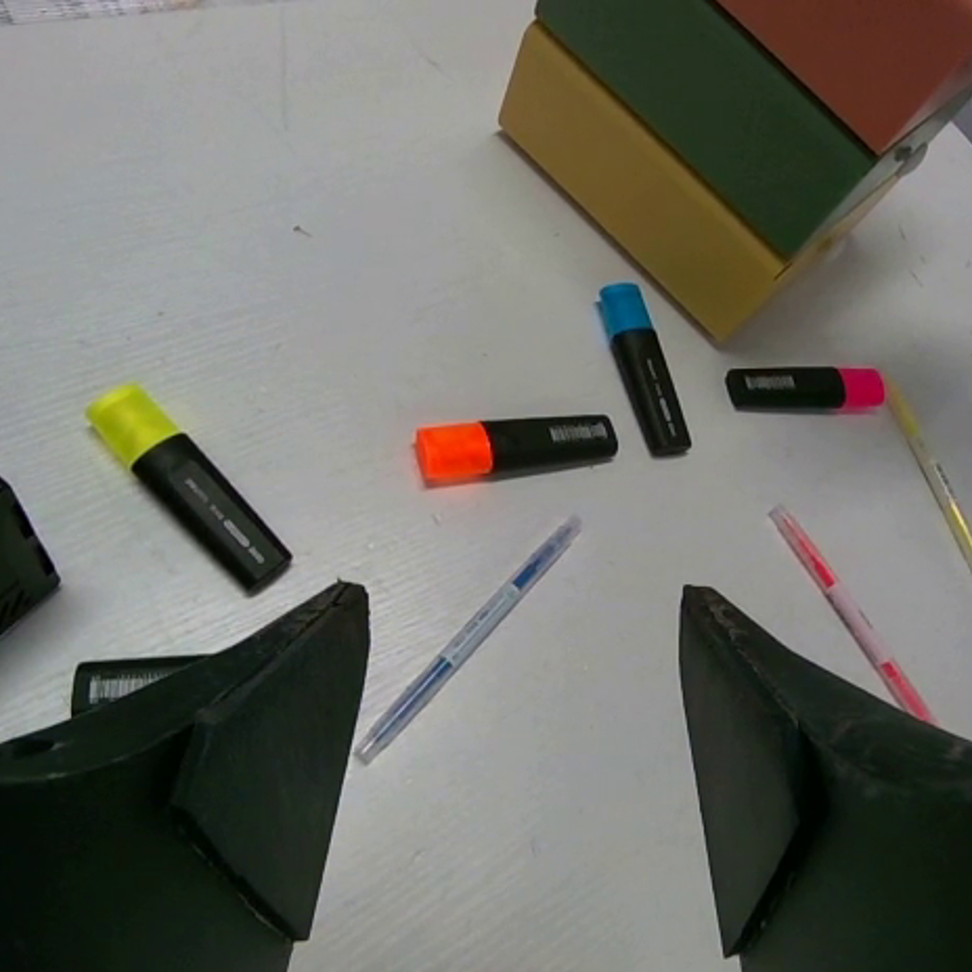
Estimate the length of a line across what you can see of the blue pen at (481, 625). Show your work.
Physical span ≈ 15.5 cm
Edges: (359, 759), (578, 520)
Span in the image = sqrt((578 - 359)^2 + (759 - 520)^2) = 324 px
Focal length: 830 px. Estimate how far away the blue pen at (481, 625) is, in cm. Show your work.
Distance from the camera = focal length * physical span / span in the image = 830 * 15.5 / 324 = 39.7 cm
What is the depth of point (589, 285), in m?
0.488
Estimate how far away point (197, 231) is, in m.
0.416
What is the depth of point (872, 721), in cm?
8.4
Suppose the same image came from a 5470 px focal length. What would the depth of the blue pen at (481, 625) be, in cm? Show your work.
Distance from the camera = focal length * physical span / span in the image = 5470 * 15.5 / 324 = 261.7 cm
